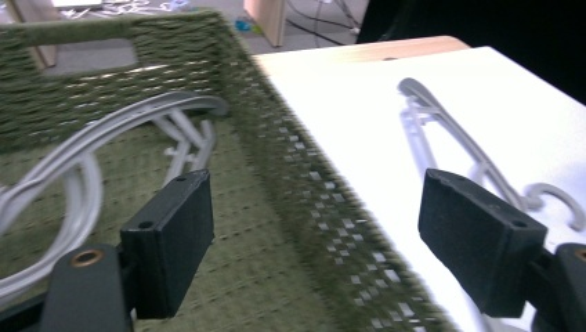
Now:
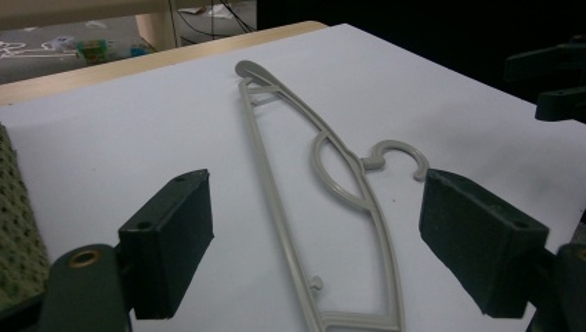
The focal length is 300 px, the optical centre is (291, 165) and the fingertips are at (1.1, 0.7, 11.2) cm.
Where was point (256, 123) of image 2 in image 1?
[428, 145]
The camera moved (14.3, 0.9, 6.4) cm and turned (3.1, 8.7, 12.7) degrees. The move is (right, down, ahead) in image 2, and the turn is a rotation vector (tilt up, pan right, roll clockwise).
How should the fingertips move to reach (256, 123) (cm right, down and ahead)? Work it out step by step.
Match in image 1: (428, 145)
Lens distortion: small
Without the rotation = (428, 145) rotated by (-3.1, -8.7, -12.7) degrees = (371, 139)
Parallax in x = 371 - 256 = 115 px
Pixels from centre = 371 - 291 = 80 px
Depth = (focal length * move right - pixels from centre * move ahead) / parallax = (300 * 14.3 - 80 * 6.4) / 115 = (4290 - 512) / 115 = 3778 / 115 = 32.9 cm
Right of the camera = (x - centre x) * depth / focal length = (256 - 291) * 32.9 / 300 = -3.8 cm
Down from the camera = (y - centre y) * depth / focal length = (123 - 165) * 32.9 / 300 = -4.6 cm
From the fingertips = (right, down, depth) - fingertips = (-3.8, -4.6, 32.9) - (1.1, 0.7, 11.2) = (-4.9, -5.3, 21.7) cm
Between the fingers? no
